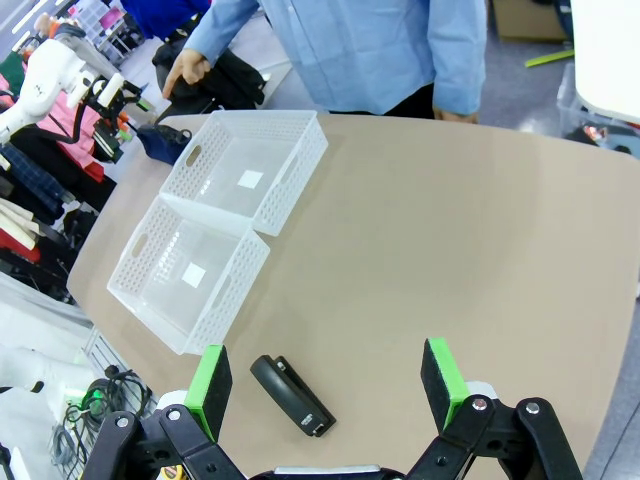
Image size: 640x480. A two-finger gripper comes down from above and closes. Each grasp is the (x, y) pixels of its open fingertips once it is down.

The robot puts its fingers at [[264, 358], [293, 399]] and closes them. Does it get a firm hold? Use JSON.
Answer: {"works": false, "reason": "finger_hits_object"}

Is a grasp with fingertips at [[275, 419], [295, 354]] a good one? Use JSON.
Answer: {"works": true}

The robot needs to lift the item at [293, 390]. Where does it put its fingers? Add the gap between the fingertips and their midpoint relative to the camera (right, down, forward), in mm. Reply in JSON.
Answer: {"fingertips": [[272, 409], [305, 369]], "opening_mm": 67, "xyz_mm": [-39, 178, 427]}

